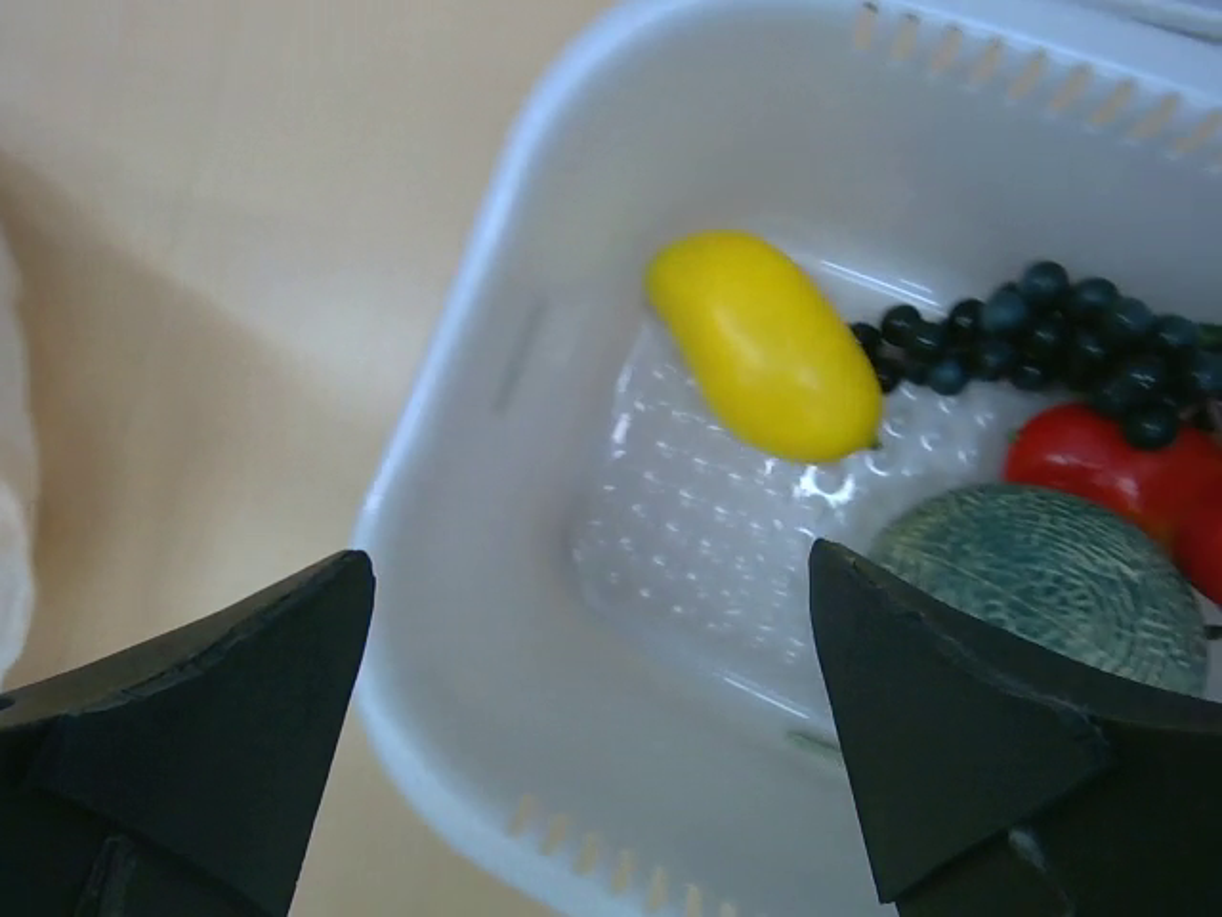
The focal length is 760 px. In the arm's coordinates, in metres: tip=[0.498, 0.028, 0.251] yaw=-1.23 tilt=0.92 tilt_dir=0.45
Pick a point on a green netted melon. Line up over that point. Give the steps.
Green netted melon: pixel (1037, 562)
Where the gripper would land: (672, 521)
Error right in the picture ≈ 0.125 m
Error up in the picture ≈ -0.012 m
Picture right, in the arm's axes = (cos(yaw), sin(yaw)) = (cos(-1.23), sin(-1.23)) = (0.334, -0.942)
Picture up, in the arm's axes = (-sin(yaw), cos(yaw)) = (0.942, 0.334)
Move = error right × picture right + error up × picture up = 0.125 × (0.334, -0.942) + (-0.012) × (0.942, 0.334) = (0.030, -0.122) m
Target = tip + move = (0.498, 0.028) + (0.030, -0.122) = (0.528, -0.094) m
Distance to move = √(0.030² + (-0.122)²) = 0.126 m
Lined up to begin with (within 0.02 m)? 0.126 ≥ 0.02, so no
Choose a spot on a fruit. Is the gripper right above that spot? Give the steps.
Fruit: pixel (783, 371)
Where the gripper would land: (672, 521)
Error right in the picture ≈ 0.050 m
Error up in the picture ≈ 0.060 m
Picture right, in the arm's axes = (cos(yaw), sin(yaw)) = (cos(-1.23), sin(-1.23)) = (0.334, -0.942)
Picture up, in the arm's axes = (-sin(yaw), cos(yaw)) = (0.942, 0.334)
Move = error right × picture right + error up × picture up = 0.050 × (0.334, -0.942) + 0.060 × (0.942, 0.334) = (0.073, -0.027) m
Target = tip + move = (0.498, 0.028) + (0.073, -0.027) = (0.571, 0.001) m
Distance to move = √(0.073² + (-0.027)²) = 0.078 m
Lined up (within 0.02 m)? 0.078 ≥ 0.02, so no
